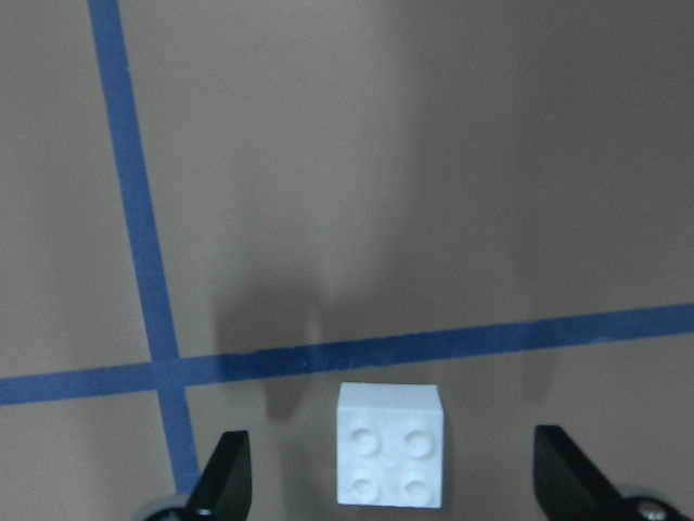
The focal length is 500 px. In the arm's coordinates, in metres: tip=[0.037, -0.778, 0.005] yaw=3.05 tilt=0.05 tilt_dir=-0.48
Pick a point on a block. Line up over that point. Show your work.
Block: at (390, 461)
Where the gripper would land: (388, 443)
Error right in the image ≈ 0.000 m
Error up in the image ≈ -0.002 m
Image right, in the arm's axes = (cos(yaw), sin(yaw)) = (cos(3.05), sin(3.05)) = (-0.996, 0.091)
Image up, in the arm's axes = (-sin(yaw), cos(yaw)) = (-0.091, -0.996)
Move = error right * image right + error up * image up = 0.000 * (-0.996, 0.091) + (-0.002) * (-0.091, -0.996) = (0.000, 0.002) m
New position = tip + move = (0.037, -0.778) + (0.000, 0.002) = (0.037, -0.776) m
Length of the move = sqrt(0.000^2 + 0.002^2) = 0.002 m
Lined up before moving (within 0.02 m)? 0.002 < 0.02, so yes
